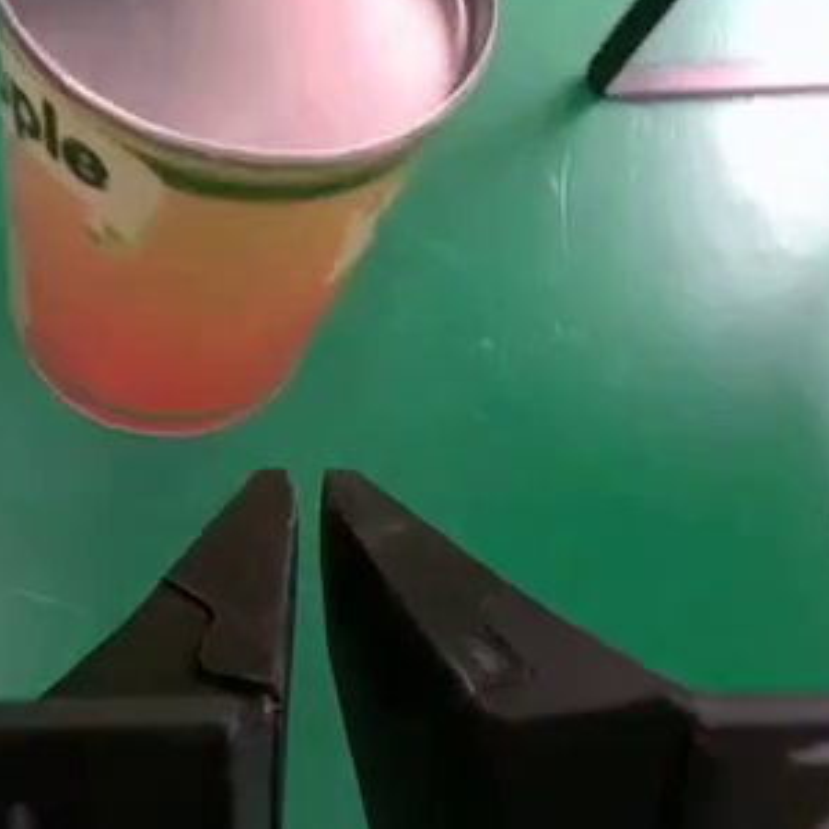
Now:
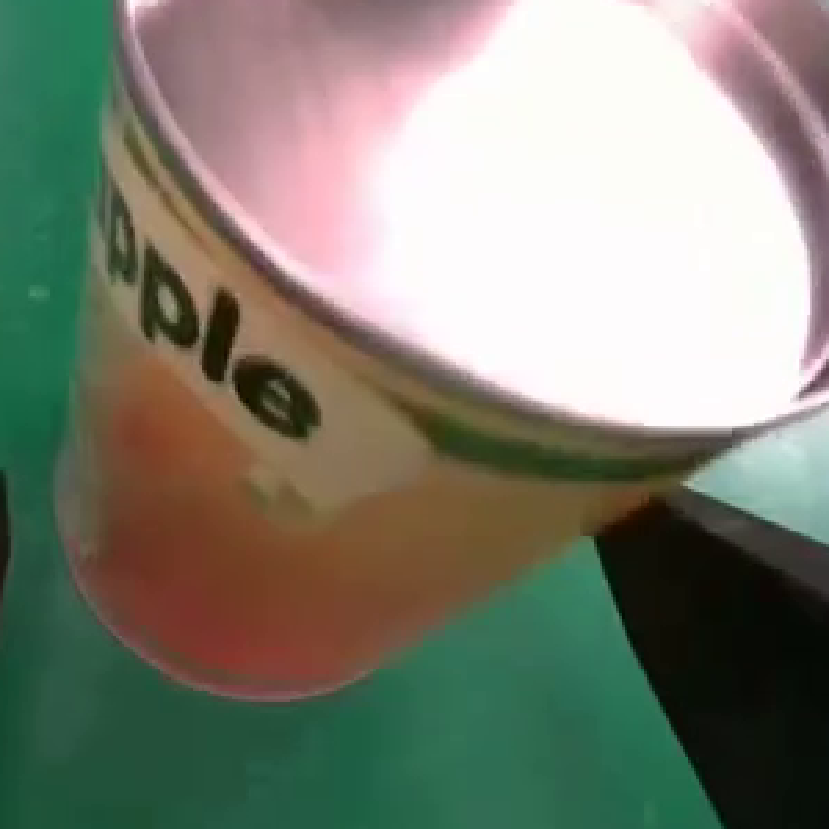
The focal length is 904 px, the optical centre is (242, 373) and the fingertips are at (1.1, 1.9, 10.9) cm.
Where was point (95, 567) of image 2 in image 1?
[34, 335]
